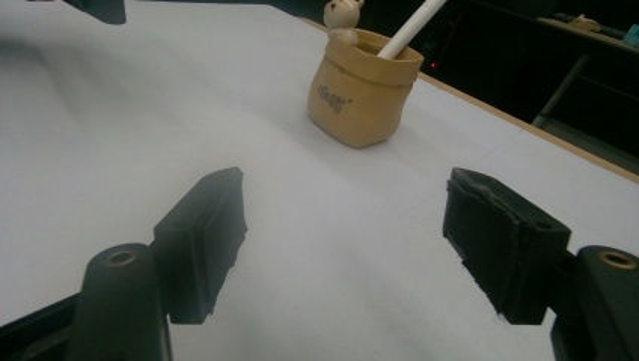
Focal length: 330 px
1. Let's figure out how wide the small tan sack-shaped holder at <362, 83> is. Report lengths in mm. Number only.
77
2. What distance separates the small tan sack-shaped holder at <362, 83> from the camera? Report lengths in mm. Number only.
244
